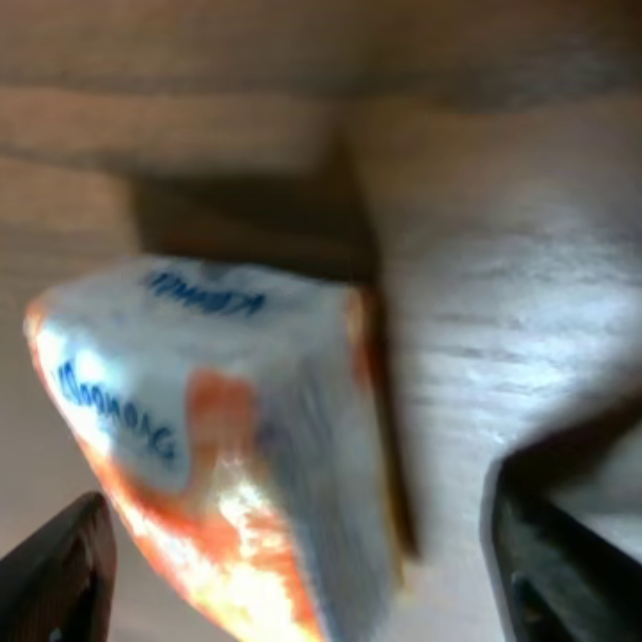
fingertip move to the packet at (x=202, y=359) ... left: 0.010 m, up: 0.035 m, back: 0.006 m
